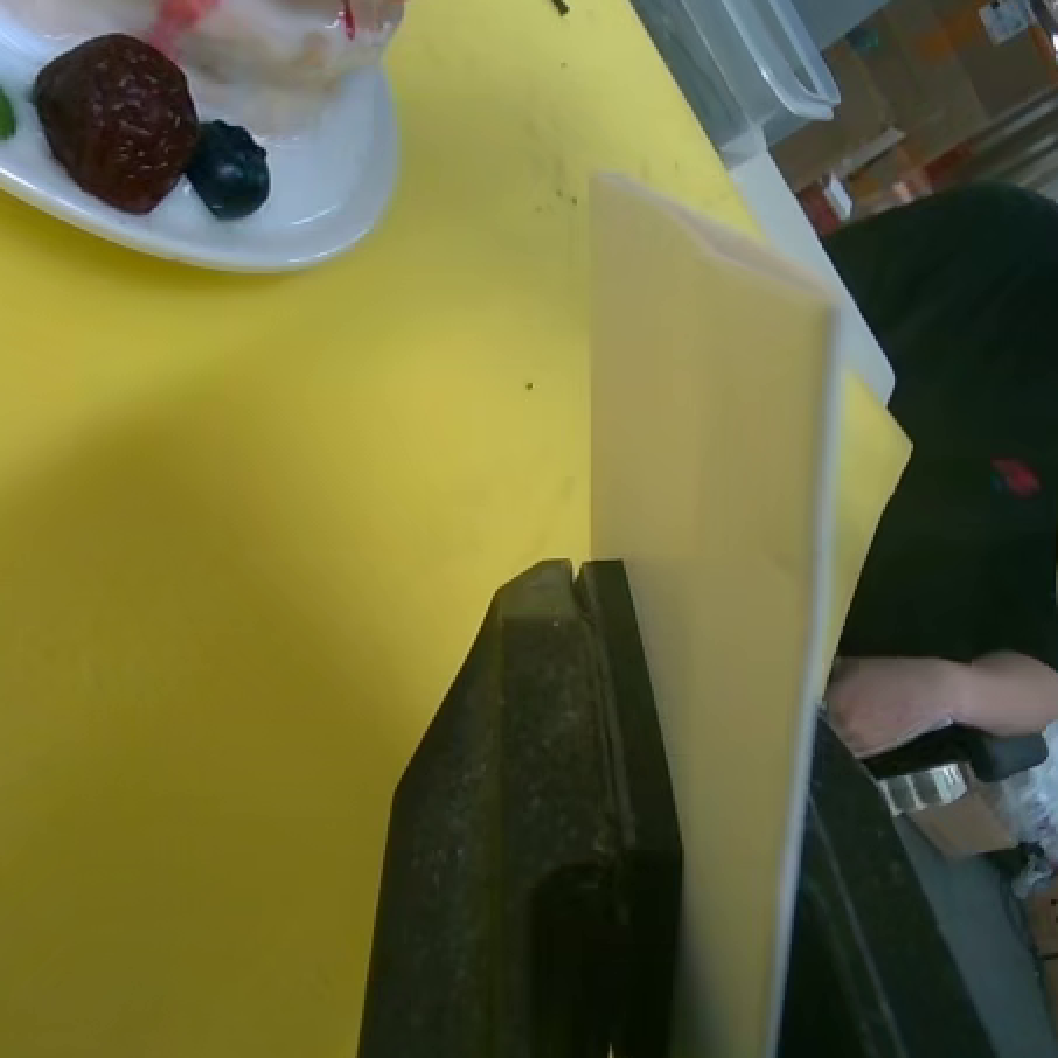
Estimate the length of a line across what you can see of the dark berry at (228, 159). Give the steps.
Real size ~ 1.3 cm
Opposite edges: (228, 124), (228, 218)
Apparent size = 218 - 124 = 94 px
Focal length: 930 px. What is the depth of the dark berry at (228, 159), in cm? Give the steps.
Depth = focal length * real size / apparent size = 930 * 1.3 / 94 = 12.9 cm
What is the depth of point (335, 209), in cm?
14.8
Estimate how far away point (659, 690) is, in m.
0.06
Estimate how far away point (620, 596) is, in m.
0.07
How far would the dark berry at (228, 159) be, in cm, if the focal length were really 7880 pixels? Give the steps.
Depth = focal length * real size / apparent size = 7880 * 1.3 / 94 = 109.0 cm
